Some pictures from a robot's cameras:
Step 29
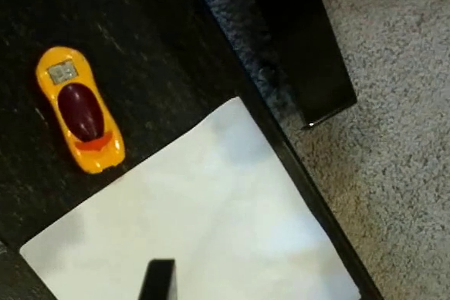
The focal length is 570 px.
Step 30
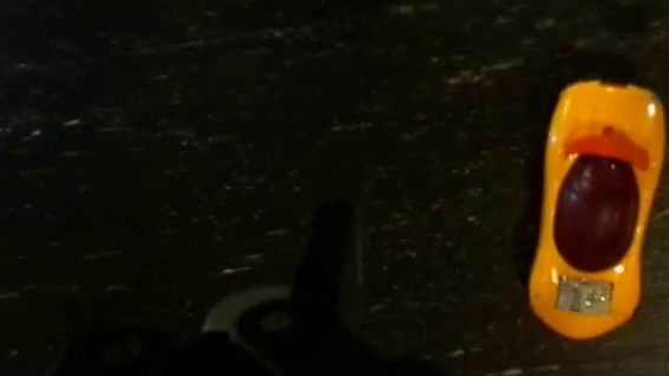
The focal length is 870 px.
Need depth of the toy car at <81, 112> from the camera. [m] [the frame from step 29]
0.318 metres
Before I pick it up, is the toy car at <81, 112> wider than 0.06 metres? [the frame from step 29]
no
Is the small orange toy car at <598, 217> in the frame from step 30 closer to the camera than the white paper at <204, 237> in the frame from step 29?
yes
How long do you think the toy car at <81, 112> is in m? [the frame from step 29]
0.074 metres
